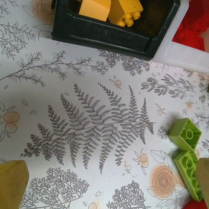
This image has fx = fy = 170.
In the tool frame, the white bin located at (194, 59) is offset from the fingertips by 5 inches to the right, 1 inch up and 7 inches forward.
